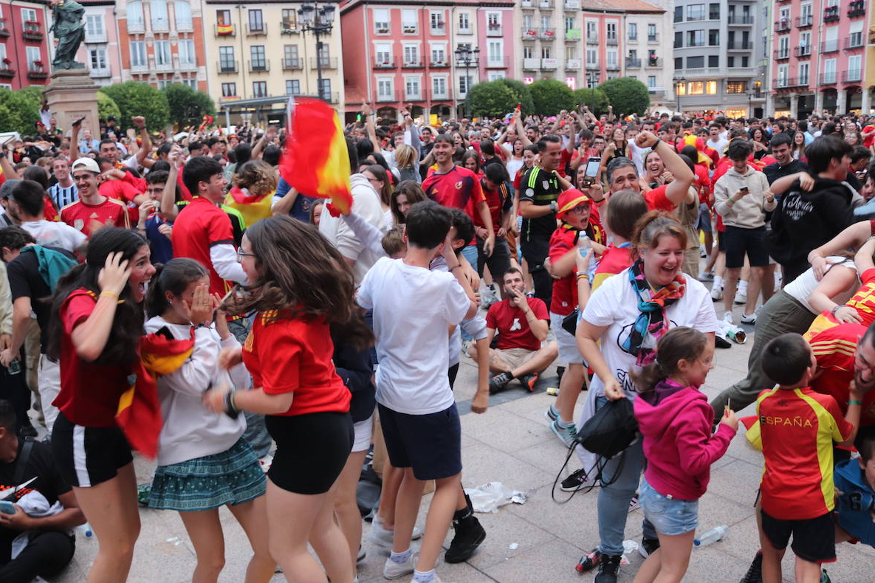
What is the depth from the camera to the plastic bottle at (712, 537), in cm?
402.0
